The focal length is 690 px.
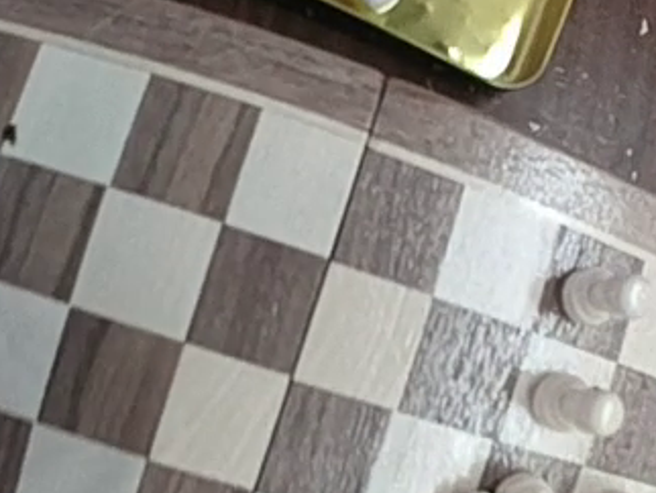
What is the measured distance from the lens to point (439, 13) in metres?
0.206

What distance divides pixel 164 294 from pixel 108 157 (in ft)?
0.120

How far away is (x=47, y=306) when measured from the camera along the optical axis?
15.7 centimetres

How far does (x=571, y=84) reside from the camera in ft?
0.701

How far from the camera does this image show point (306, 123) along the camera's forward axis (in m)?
0.172

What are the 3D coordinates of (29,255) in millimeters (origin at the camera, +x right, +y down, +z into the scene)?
(-73, 1, 157)

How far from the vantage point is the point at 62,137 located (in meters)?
0.160

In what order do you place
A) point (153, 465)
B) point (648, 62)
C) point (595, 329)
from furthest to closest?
point (648, 62) → point (595, 329) → point (153, 465)

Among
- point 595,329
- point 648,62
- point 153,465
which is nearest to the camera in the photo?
point 153,465

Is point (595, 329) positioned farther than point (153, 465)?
Yes

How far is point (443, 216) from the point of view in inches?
6.93

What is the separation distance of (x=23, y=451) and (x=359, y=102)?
0.123 meters

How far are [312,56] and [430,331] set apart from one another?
3.01 inches

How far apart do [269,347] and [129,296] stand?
0.120ft

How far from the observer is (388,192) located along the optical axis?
0.174 m

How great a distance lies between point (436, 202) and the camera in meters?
0.176

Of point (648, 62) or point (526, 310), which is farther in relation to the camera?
point (648, 62)

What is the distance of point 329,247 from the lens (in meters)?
0.170

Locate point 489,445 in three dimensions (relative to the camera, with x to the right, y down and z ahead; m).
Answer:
(0.044, 0.052, 0.174)

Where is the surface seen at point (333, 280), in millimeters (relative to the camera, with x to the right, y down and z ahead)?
(1, 8, 170)

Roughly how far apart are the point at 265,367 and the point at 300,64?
77 millimetres

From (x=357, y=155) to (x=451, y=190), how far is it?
0.086ft

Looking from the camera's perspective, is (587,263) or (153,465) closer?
(153,465)
